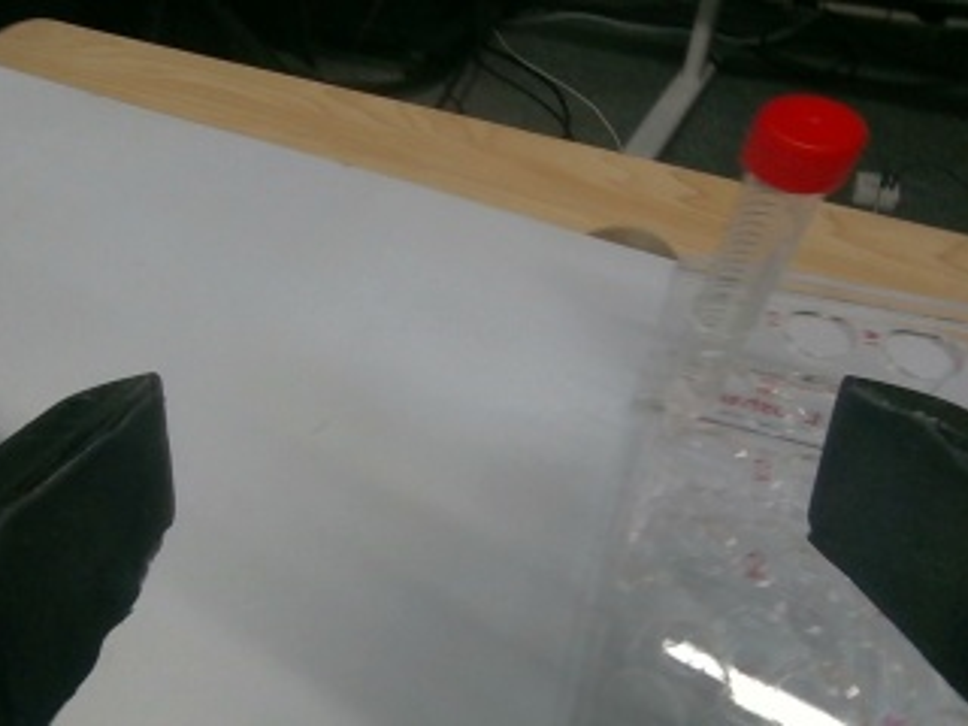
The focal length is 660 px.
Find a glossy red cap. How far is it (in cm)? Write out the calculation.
Pixel: (809, 134)
Edge pixels: (755, 126), (854, 163)
Size in the image = sqrt((854 - 755)^2 + (163 - 126)^2) = 106 px
True size: about 2.1 cm
Depth = focal length * true size / size in the image = 660 * 2.1 / 106 = 13.1 cm
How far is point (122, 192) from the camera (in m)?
0.355
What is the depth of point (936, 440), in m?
0.069
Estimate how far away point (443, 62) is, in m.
1.635
